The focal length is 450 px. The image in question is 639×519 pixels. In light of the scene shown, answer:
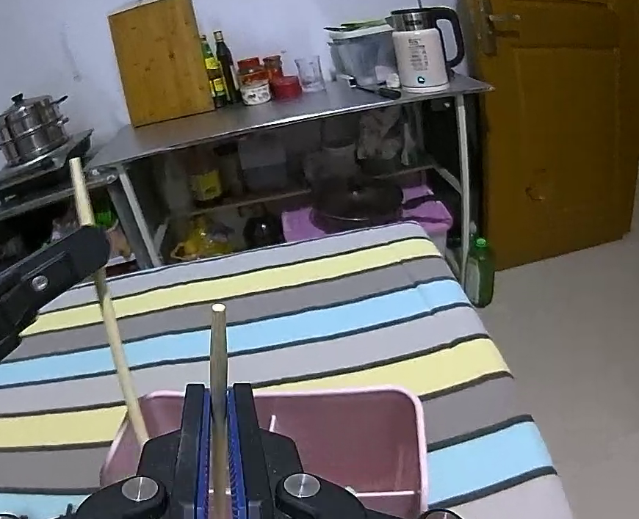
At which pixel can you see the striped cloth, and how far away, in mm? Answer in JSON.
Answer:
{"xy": [474, 351], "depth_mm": 404}

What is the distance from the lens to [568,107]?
1380 mm

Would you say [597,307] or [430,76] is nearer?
[430,76]

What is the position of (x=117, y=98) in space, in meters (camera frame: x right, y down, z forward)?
(-0.715, -0.615, 1.482)

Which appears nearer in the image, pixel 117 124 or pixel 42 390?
pixel 42 390

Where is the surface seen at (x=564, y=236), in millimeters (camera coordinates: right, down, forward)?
(1004, -106, 1641)

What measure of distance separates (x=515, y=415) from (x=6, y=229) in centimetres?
160.6

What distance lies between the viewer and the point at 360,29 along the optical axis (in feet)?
4.230

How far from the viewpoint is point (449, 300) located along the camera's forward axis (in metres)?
0.475

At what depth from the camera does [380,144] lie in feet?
5.029

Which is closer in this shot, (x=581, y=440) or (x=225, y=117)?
(x=581, y=440)

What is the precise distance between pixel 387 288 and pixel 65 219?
1.173 meters

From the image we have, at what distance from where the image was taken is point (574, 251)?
169.1 centimetres

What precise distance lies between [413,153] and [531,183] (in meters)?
0.451

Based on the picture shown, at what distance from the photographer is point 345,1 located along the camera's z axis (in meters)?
1.443

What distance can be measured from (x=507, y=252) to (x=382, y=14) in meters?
0.973

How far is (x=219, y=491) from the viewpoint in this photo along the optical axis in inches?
4.79

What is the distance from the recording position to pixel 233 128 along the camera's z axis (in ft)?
3.901

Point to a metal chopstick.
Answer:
[218, 381]
